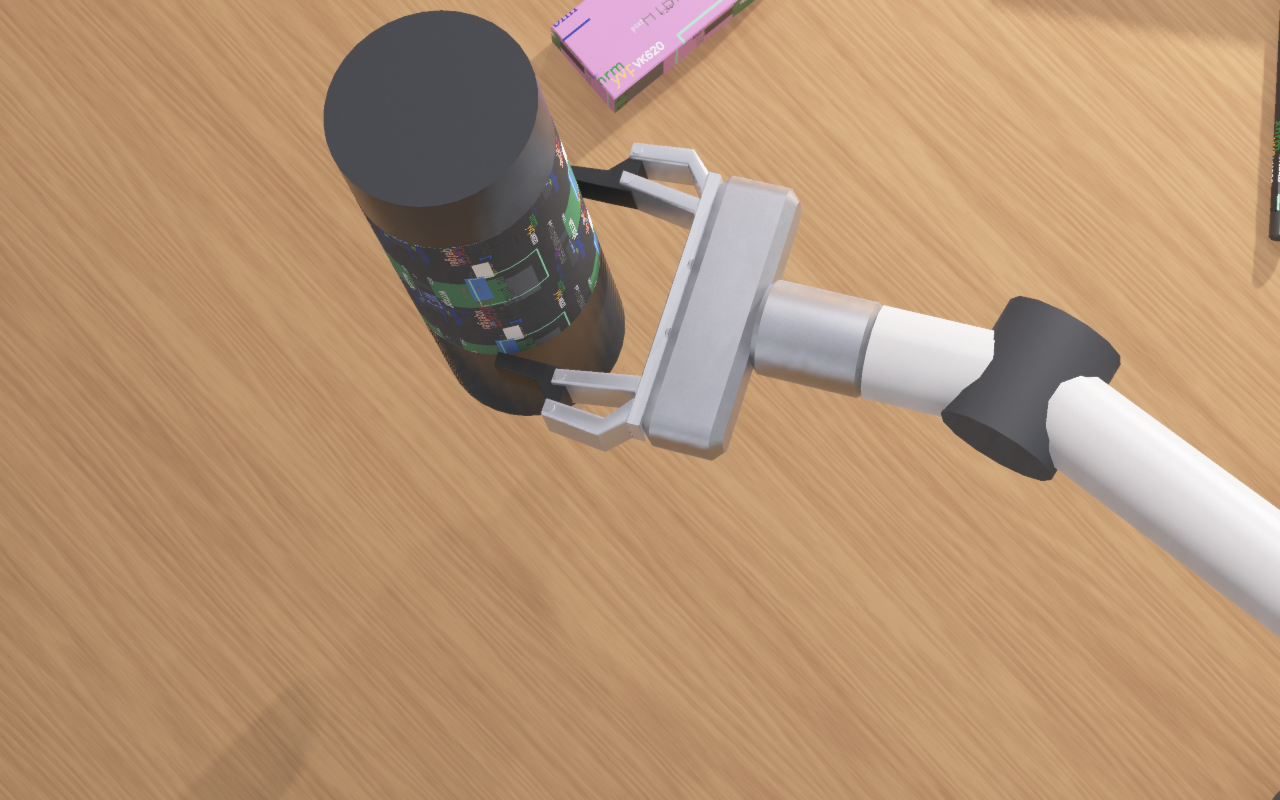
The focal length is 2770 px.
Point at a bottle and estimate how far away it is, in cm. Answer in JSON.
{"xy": [474, 200], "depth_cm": 109.5}
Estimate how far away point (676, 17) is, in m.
1.46
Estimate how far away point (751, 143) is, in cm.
147.4
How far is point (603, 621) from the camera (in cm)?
142.4
